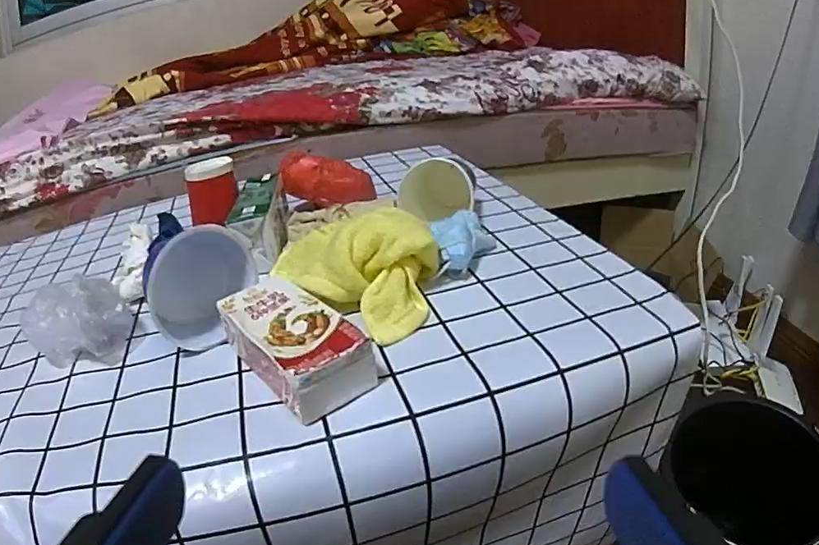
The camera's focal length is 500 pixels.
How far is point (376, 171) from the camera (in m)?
0.64
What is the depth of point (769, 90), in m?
0.76
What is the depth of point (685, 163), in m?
1.00
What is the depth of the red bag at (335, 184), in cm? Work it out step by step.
Real size ~ 10.3 cm
Edge pixels: (279, 171), (375, 194)
Size in the image = sqrt((375 - 279)**2 + (194 - 171)**2) = 99 px
Depth = focal length * real size / size in the image = 500 * 10.3 / 99 = 52.0 cm
